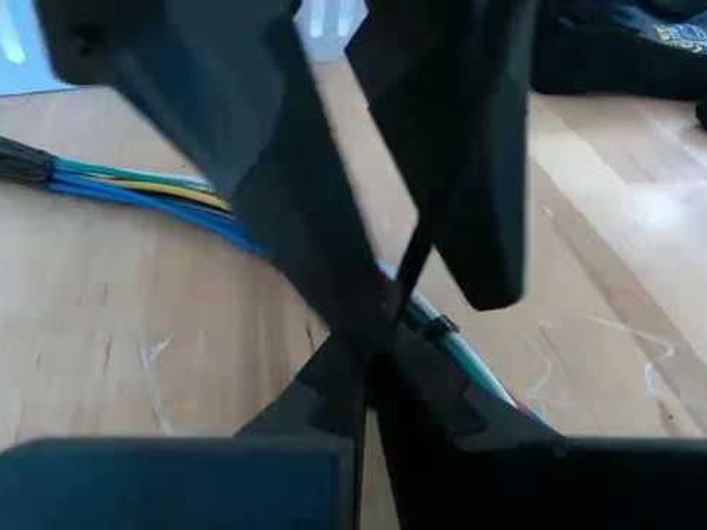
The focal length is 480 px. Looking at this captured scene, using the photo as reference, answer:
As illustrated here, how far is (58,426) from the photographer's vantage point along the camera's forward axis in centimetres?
9.7

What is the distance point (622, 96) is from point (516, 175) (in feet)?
0.663

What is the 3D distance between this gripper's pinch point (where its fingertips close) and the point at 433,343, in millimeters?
17

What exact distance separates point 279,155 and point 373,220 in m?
0.094

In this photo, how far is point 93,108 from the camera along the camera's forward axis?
0.184m

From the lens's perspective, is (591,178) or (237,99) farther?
(591,178)

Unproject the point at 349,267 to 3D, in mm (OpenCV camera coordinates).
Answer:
(-1, 0, 71)

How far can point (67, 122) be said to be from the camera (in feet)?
0.574

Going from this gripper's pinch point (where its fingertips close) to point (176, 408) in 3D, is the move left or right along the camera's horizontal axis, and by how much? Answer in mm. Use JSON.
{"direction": "left", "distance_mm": 43}

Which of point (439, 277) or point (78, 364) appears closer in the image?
point (78, 364)

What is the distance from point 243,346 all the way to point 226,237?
0.125ft

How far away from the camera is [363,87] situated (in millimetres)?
110

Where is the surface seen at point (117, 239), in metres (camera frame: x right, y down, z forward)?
(-0.070, -0.008, 0.136)

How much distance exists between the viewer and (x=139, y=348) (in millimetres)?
112

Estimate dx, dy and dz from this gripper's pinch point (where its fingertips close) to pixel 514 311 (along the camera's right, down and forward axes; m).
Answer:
(0.041, -0.005, 0.025)

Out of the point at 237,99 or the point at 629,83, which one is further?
the point at 629,83

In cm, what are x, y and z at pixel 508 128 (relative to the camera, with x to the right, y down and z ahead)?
(2.6, -2.3, 8.2)

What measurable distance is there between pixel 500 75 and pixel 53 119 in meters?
0.170

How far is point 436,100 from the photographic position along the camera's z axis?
91mm

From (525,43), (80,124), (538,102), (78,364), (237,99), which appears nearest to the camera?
(237,99)

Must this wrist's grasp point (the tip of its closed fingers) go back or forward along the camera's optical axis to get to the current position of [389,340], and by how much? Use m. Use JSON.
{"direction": "back", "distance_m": 0.019}

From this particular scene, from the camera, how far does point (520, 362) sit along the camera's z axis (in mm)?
123

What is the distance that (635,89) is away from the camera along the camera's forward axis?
0.791ft

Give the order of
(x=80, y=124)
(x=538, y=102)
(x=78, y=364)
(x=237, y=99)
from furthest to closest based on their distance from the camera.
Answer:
1. (x=538, y=102)
2. (x=80, y=124)
3. (x=78, y=364)
4. (x=237, y=99)

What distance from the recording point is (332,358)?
0.270 ft

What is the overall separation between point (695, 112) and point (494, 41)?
20.4 cm

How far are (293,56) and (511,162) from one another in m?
0.042
